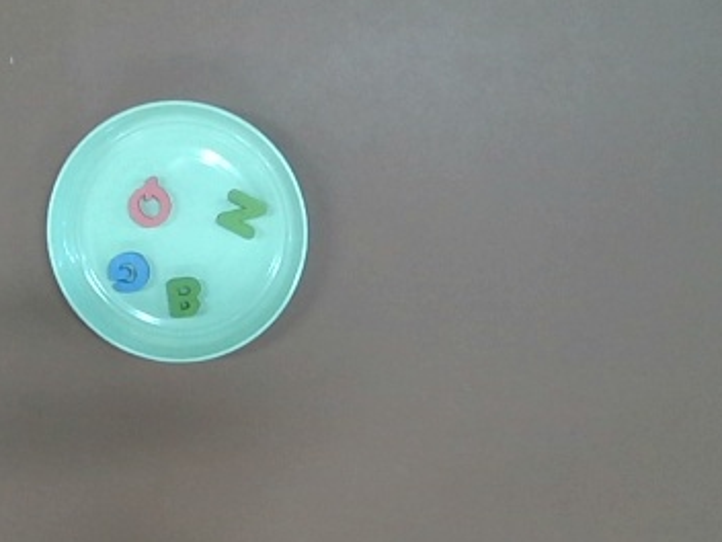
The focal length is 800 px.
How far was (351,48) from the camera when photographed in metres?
0.615

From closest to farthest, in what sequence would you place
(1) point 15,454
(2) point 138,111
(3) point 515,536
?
(2) point 138,111 < (1) point 15,454 < (3) point 515,536

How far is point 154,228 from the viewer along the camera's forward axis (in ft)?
2.009

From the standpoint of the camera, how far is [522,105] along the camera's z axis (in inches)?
25.01

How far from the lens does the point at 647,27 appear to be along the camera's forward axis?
0.637 metres

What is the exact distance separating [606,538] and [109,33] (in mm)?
577

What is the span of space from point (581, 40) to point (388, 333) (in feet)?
0.866

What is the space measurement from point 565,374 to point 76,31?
1.541ft

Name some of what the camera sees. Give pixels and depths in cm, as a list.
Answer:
- green plate (202, 157): 60.9 cm

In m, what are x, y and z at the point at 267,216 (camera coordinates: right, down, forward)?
(-0.073, -0.042, 0.619)

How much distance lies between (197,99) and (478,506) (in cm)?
40.4

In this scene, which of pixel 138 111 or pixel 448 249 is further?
pixel 448 249

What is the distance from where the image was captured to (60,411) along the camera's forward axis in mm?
625

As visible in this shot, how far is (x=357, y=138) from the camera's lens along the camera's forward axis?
0.624m

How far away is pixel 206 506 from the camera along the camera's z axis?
0.650 m

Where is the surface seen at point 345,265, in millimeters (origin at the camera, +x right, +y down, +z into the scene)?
(-13, -4, 636)

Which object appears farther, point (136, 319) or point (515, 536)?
point (515, 536)

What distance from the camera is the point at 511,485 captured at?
67.6 cm
